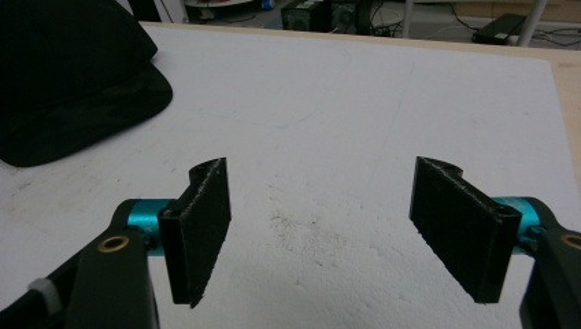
I'd like the distance from the camera to the surface at x=196, y=267. The distance from the camera to the surface at x=196, y=267 is 3.0 inches.
Along the viewing direction, how far away is the surface at x=430, y=147? The distance from the camera to the surface at x=430, y=147 is 9.4 inches.
the camera and the surface at x=413, y=21 more than 100 inches apart? No
Which sits in front relative to the camera, the surface at x=481, y=71 or the surface at x=273, y=272? In the comparison between the surface at x=481, y=71 and the surface at x=273, y=272, the closer to the camera is the surface at x=273, y=272.
The surface at x=481, y=71 from the surface at x=398, y=167, distance? A string stretched from the surface at x=481, y=71 to the surface at x=398, y=167 would measure 7.2 inches.
